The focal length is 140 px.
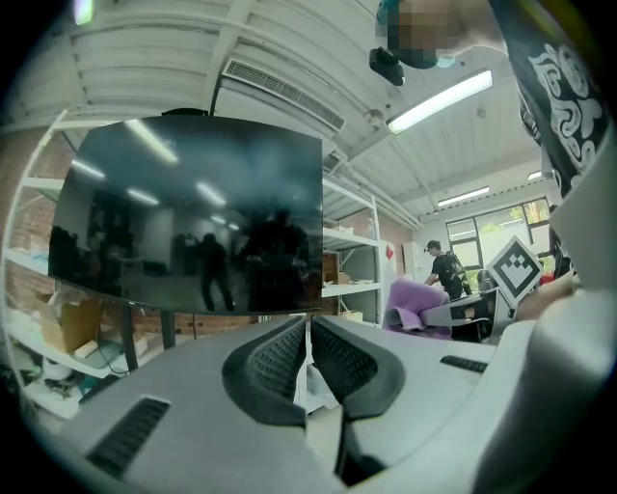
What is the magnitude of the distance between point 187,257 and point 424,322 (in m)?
0.60

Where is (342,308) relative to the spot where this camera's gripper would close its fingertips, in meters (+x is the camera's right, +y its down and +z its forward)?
(0.464, 0.828, 1.775)

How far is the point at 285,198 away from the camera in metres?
0.51

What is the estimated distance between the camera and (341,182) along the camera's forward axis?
2.31 m

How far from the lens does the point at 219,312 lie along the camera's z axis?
39.9cm

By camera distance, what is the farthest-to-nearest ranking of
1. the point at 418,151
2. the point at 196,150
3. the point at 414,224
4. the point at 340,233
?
the point at 414,224 → the point at 418,151 → the point at 340,233 → the point at 196,150

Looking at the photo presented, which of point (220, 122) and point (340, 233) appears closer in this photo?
point (220, 122)

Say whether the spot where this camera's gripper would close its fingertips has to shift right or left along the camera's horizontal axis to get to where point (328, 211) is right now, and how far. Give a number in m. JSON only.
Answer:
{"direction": "right", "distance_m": 0.253}

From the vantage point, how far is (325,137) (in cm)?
155.6

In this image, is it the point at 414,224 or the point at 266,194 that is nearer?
the point at 266,194

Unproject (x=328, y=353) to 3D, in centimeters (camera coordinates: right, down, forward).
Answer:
(1.3, 7.3, 8.3)

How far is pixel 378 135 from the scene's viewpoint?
1672 millimetres

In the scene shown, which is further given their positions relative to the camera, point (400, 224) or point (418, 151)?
point (400, 224)

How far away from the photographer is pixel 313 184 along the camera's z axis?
0.57 meters

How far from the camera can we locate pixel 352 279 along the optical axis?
73.67 inches

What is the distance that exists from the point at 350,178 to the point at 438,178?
2093 mm

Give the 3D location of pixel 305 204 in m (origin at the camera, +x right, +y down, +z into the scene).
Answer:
(-0.012, -0.152, 0.538)

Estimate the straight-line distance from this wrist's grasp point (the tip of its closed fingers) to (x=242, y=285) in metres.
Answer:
0.40

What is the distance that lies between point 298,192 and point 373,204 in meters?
1.42

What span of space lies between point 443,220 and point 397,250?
6.217 feet

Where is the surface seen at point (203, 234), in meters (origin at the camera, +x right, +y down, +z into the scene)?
(-0.331, -0.030, 0.405)

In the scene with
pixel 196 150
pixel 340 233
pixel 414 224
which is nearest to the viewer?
pixel 196 150

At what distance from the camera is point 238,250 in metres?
0.44

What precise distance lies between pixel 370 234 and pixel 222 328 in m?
1.84

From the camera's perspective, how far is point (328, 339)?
0.08 metres

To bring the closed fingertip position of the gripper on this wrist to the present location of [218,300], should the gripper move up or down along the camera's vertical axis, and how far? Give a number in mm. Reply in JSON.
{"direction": "down", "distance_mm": 124}

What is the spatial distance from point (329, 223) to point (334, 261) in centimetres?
58.9
